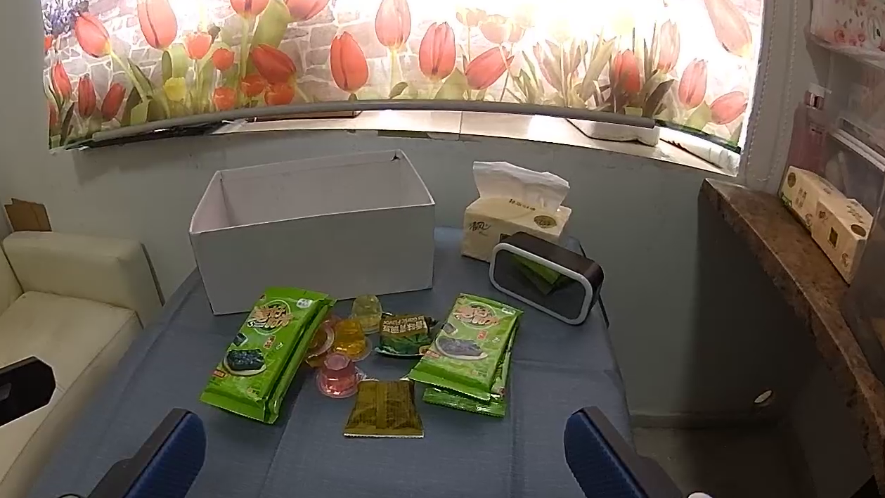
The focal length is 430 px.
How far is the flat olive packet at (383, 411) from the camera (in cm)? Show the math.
Actual size ≈ 5.3 cm
Edge pixels: (383, 380), (383, 437)
Size in the image = 437 − 380 = 57 px
Distance from the camera = focal length × actual size ÷ size in the image = 430 × 5.3 ÷ 57 = 40.0 cm
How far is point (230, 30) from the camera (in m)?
0.612
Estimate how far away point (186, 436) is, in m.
0.096
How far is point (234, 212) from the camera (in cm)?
65.9
